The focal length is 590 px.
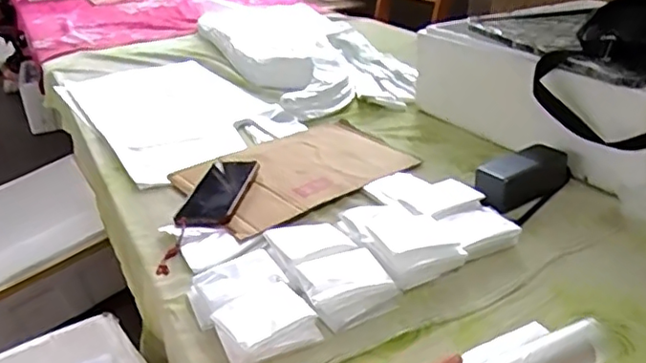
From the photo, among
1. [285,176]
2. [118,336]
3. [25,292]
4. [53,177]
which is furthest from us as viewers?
[53,177]

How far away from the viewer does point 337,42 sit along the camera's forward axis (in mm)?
1507

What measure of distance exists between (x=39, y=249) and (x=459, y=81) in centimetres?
130.1

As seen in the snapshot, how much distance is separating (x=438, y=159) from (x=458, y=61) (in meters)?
0.191

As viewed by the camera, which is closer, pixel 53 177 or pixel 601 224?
pixel 601 224

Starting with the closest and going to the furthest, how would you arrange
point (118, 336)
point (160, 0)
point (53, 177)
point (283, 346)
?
point (283, 346)
point (118, 336)
point (53, 177)
point (160, 0)

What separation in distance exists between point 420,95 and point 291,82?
1.013ft

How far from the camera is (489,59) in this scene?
92.2cm

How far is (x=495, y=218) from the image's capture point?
70.0 centimetres

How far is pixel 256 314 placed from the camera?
56.1cm

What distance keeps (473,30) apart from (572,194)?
33.9 centimetres

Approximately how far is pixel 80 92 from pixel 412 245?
1.002 m

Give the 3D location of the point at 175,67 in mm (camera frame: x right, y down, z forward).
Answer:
(-362, -280, 1442)

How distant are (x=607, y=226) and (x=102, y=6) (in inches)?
91.93

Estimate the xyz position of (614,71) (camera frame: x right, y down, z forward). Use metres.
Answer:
(0.371, -0.140, 0.747)

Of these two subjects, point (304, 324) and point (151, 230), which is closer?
point (304, 324)

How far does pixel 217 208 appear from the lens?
0.782 m

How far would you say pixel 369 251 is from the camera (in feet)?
2.107

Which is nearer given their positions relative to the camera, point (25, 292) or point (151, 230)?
point (151, 230)

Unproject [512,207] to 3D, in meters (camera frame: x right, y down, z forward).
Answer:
(0.248, 0.034, 0.768)

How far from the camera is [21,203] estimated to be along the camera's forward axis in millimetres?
1624

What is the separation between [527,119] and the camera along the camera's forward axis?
0.883 metres

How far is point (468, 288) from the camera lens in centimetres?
62.4
